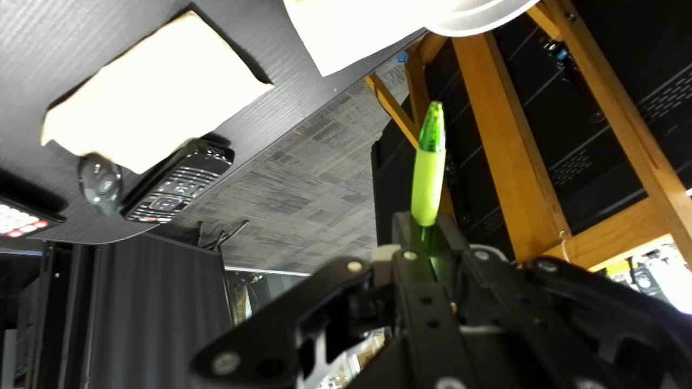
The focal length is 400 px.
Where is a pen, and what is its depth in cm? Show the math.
Pixel: (428, 168)
Edge pixels: (414, 162), (443, 165)
Span in the image = sqrt((443 - 414)^2 + (165 - 162)^2) = 29 px
Actual span ≈ 1.1 cm
Depth = focal length * actual span / span in the image = 400 * 1.1 / 29 = 15.2 cm
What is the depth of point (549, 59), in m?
0.84
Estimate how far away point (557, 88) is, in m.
0.81
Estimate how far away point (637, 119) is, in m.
0.65
